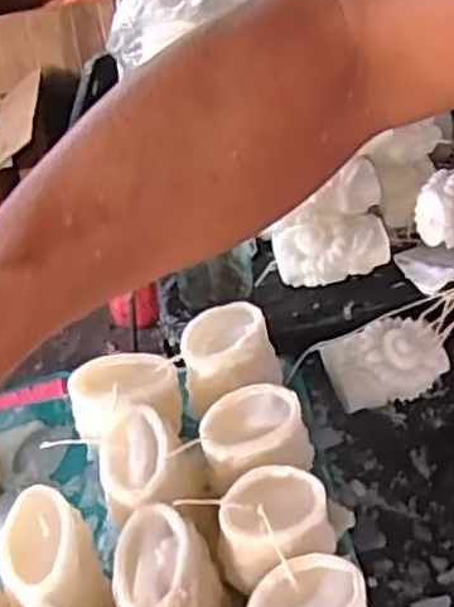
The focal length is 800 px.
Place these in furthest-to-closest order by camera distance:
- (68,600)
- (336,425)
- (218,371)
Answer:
(336,425)
(218,371)
(68,600)

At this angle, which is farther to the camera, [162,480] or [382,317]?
[382,317]

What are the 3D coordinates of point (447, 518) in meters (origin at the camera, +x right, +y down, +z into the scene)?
(0.165, 0.160, 0.607)

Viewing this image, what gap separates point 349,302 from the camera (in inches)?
27.61

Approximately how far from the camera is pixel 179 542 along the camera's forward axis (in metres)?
0.515

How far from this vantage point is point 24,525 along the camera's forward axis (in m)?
0.526

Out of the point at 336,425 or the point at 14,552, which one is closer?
the point at 14,552

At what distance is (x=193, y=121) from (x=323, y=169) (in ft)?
0.237

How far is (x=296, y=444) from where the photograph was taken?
0.564m

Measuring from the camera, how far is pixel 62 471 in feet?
2.188

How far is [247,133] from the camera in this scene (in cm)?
32.0

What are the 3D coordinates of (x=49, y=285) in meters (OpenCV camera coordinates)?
(-0.072, -0.007, 0.328)

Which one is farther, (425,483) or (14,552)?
(425,483)

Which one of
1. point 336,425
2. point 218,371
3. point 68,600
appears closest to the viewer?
point 68,600

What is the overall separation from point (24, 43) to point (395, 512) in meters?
1.413

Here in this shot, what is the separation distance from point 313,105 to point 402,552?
1.257 ft

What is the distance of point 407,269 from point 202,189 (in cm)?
40.8

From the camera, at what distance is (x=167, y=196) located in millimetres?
329

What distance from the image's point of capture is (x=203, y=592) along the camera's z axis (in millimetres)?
513

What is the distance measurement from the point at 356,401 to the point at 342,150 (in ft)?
1.176

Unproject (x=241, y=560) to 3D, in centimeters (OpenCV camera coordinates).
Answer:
(1.0, 16.7, 53.5)

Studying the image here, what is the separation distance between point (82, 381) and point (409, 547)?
10.57 inches

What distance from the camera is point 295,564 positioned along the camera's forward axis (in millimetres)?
502
